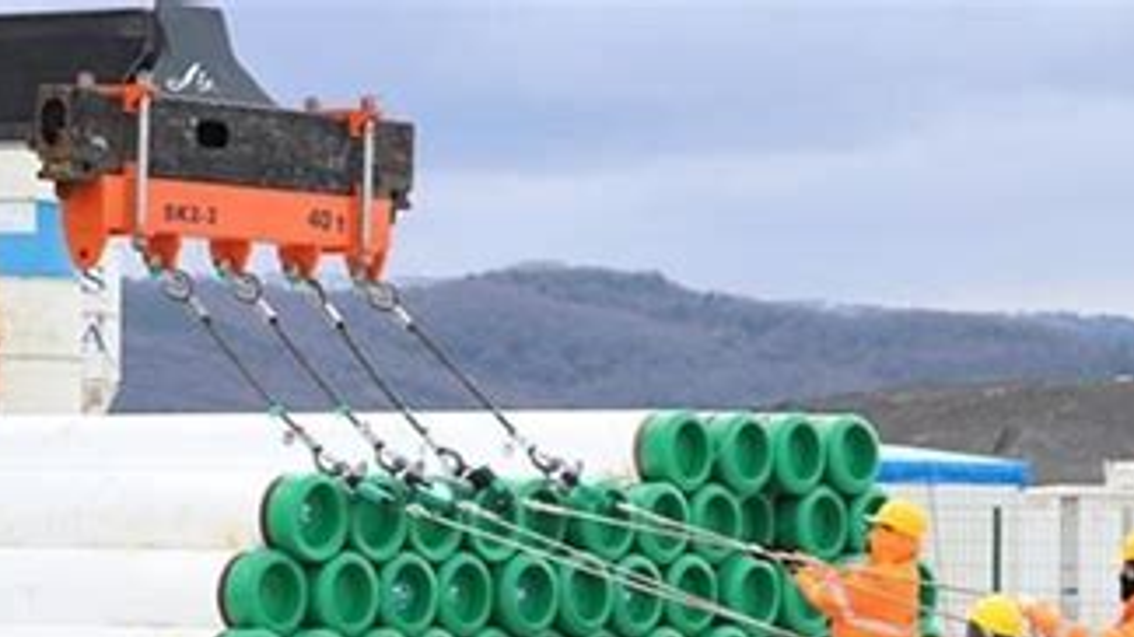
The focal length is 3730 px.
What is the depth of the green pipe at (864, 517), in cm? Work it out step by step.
Edges: (878, 486), (846, 553)
Real size ≈ 38.6 cm
Size in the image = √((878 - 846)² + (553 - 486)²) = 74 px
Depth = focal length · real size / size in the image = 3730 · 38.6 / 74 = 1945.6 cm
